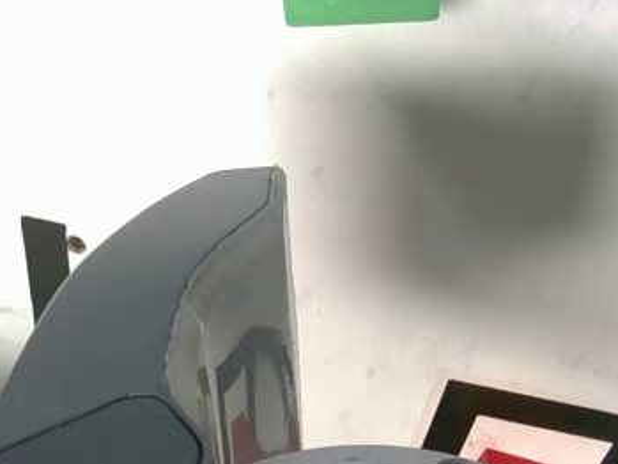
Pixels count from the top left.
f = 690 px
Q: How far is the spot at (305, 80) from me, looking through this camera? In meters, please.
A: 0.234 m
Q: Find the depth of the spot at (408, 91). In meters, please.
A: 0.231 m
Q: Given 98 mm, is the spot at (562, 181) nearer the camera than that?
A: No
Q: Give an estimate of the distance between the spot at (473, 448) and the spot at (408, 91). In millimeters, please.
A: 181 mm
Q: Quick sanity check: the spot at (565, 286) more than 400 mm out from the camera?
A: No
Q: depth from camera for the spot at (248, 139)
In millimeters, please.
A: 249 mm
